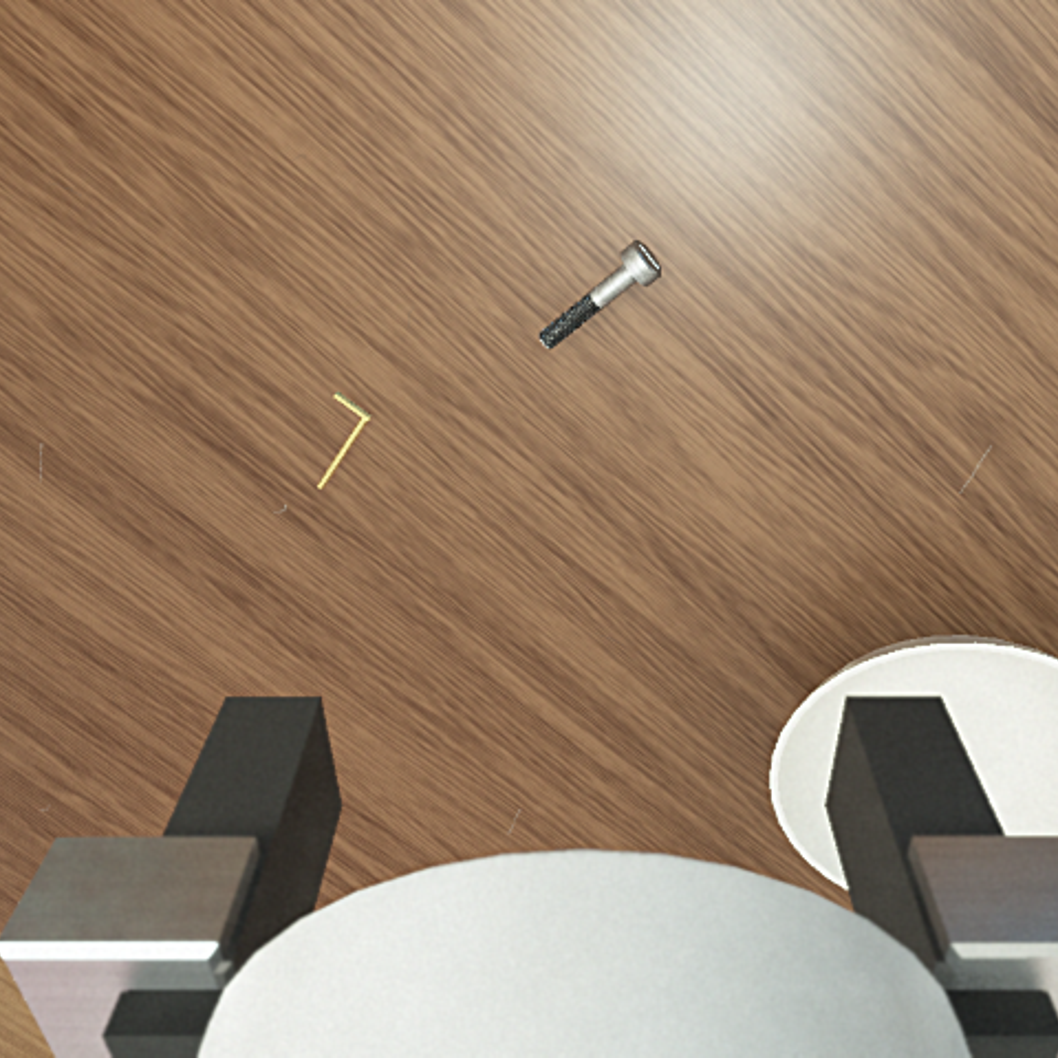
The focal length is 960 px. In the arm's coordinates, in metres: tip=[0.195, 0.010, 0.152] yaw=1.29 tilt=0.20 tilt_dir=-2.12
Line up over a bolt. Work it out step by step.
Bolt: at (605, 292)
Going straight down, the gripper lands at: (705, 314)
Error right in the image: about -0.035 m
Error up in the image: about 0.009 m
Image right, in the arm's axes = (cos(yaw), sin(yaw)) = (cos(1.29), sin(1.29)) = (0.277, 0.961)
Image up, in the arm's axes = (-sin(yaw), cos(yaw)) = (-0.961, 0.277)
Move = error right * image right + error up * image up = -0.035 * (0.277, 0.961) + 0.009 * (-0.961, 0.277) = (-0.018, -0.031) m
Target = tip + move = (0.195, 0.010) + (-0.018, -0.031) = (0.177, -0.021) m
Distance to move = sqrt((-0.018)^2 + (-0.031)^2) = 0.036 m
Lined up already (within 0.02 m)? 0.036 >= 0.02, so no
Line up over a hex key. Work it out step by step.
Hex key: at (349, 441)
Going straight down, the gripper lands at: (705, 314)
Error right in the image: about -0.143 m
Error up in the image: about -0.061 m
Image right, in the arm's axes = (cos(yaw), sin(yaw)) = (cos(1.29), sin(1.29)) = (0.277, 0.961)
Image up, in the arm's axes = (-sin(yaw), cos(yaw)) = (-0.961, 0.277)
Move = error right * image right + error up * image up = -0.143 * (0.277, 0.961) + (-0.061) * (-0.961, 0.277) = (0.019, -0.154) m
Target = tip + move = (0.195, 0.010) + (0.019, -0.154) = (0.214, -0.144) m
Distance to move = sqrt(0.019^2 + (-0.154)^2) = 0.155 m
Lined up already (within 0.02 m)? 0.155 >= 0.02, so no
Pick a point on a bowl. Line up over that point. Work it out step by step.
Bowl: at (1010, 730)
Going straight down, the gripper lands at: (705, 314)
Error right in the image: about 0.137 m
Error up in the image: about -0.169 m
Image right, in the arm's axes = (cos(yaw), sin(yaw)) = (cos(1.29), sin(1.29)) = (0.277, 0.961)
Image up, in the arm's axes = (-sin(yaw), cos(yaw)) = (-0.961, 0.277)
Move = error right * image right + error up * image up = 0.137 * (0.277, 0.961) + (-0.169) * (-0.961, 0.277) = (0.200, 0.085) m
Target = tip + move = (0.195, 0.010) + (0.200, 0.085) = (0.395, 0.095) m
Distance to move = sqrt(0.200^2 + 0.085^2) = 0.217 m
Lined up already (within 0.02 m)? 0.217 >= 0.02, so no
